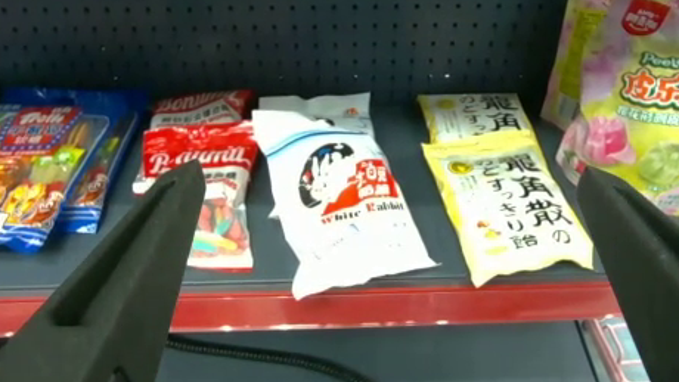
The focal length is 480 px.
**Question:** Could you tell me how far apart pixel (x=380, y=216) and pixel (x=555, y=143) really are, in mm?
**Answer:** 263 mm

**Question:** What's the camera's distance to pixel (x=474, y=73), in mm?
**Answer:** 592 mm

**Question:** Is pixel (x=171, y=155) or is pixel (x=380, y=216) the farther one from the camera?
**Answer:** Pixel (x=171, y=155)

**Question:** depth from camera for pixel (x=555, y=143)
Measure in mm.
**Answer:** 562 mm

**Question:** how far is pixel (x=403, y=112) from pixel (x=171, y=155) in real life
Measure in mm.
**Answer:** 273 mm

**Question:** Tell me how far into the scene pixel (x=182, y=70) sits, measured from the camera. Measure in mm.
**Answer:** 602 mm

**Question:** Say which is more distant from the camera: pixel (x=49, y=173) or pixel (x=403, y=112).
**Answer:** Pixel (x=403, y=112)

